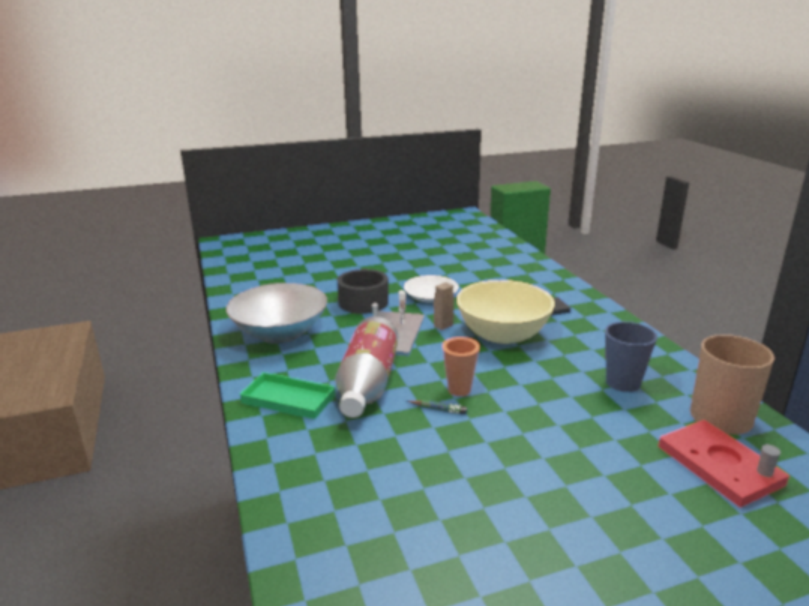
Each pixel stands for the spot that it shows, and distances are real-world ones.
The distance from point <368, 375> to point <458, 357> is 12.3cm.
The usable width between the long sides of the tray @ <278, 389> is 5.7cm.
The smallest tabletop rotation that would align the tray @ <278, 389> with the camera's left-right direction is 21°.
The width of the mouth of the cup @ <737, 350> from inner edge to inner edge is 7.9cm.
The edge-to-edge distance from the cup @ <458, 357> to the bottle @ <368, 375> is 7.6cm.
